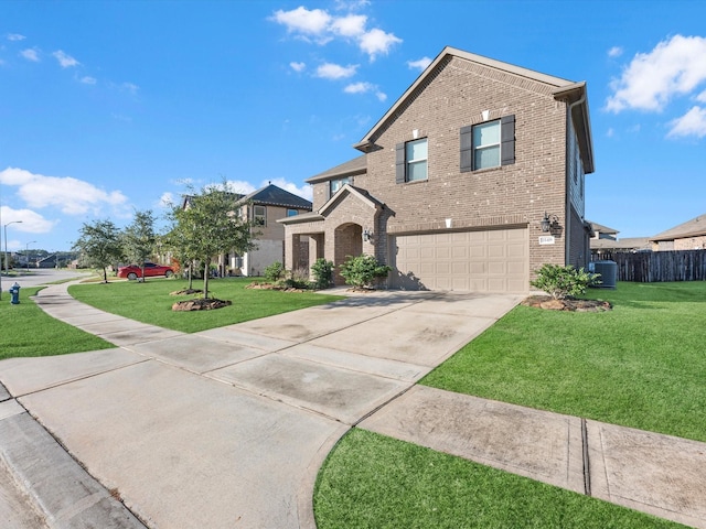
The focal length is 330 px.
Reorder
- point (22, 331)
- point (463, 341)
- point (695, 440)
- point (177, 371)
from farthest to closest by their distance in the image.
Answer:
point (22, 331)
point (463, 341)
point (177, 371)
point (695, 440)

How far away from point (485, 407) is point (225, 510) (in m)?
2.69

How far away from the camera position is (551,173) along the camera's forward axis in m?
10.1

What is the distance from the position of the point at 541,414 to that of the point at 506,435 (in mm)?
654

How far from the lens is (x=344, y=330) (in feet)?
23.9

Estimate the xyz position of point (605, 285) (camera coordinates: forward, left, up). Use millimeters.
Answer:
(13188, -10068, -859)

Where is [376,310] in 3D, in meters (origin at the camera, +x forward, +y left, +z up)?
(9.34, -0.67, -1.29)

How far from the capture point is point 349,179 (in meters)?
19.1

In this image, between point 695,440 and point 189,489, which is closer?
point 189,489

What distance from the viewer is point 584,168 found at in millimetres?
16734

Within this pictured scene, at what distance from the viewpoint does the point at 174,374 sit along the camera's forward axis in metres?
4.89

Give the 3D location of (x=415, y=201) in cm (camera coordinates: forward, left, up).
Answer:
(1296, -245, 249)

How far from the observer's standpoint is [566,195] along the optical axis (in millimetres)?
9953

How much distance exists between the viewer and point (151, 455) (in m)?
2.91

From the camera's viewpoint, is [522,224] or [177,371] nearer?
[177,371]

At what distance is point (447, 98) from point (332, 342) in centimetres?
1037

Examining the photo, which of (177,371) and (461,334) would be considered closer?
(177,371)

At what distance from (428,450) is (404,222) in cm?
1103

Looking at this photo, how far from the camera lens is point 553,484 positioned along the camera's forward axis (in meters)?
2.39

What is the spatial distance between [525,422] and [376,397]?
1.57 meters

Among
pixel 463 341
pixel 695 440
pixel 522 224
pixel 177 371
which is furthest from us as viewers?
pixel 522 224

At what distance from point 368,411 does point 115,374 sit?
3.99m

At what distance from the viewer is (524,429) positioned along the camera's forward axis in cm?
315
